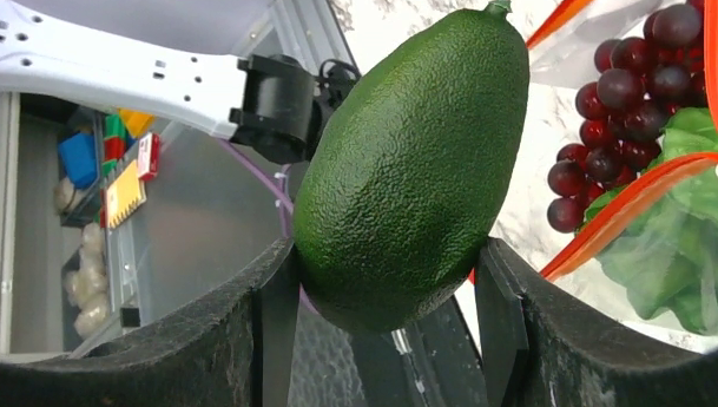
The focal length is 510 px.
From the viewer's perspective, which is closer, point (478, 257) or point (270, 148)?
point (478, 257)

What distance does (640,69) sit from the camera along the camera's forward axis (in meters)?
0.23

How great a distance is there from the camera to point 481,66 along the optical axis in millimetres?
124

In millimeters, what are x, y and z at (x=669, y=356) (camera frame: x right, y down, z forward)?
(38, 19, 59)

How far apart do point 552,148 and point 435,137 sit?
314mm

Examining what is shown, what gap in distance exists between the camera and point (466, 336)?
427 millimetres

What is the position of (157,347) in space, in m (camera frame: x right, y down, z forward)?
(-0.028, 0.020, 0.076)

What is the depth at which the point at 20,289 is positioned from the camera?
7.273 feet

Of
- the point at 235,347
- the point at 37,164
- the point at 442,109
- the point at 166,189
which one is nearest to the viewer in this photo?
the point at 235,347

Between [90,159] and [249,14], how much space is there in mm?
2030

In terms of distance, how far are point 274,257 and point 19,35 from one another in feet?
1.23

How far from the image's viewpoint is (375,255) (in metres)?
0.13

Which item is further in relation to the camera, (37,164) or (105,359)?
(37,164)

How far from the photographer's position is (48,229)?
2.43 m

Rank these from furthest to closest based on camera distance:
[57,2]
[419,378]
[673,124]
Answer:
[57,2]
[419,378]
[673,124]

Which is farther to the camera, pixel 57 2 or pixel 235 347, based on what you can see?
pixel 57 2

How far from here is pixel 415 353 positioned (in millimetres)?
458

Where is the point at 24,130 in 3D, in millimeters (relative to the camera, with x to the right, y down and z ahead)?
(-1587, -352, 2592)

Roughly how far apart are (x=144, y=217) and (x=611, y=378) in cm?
88.9

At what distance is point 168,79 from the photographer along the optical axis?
0.43 meters

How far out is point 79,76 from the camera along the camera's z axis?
405 mm

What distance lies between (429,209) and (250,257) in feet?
1.80

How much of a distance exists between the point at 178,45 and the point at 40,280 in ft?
6.40
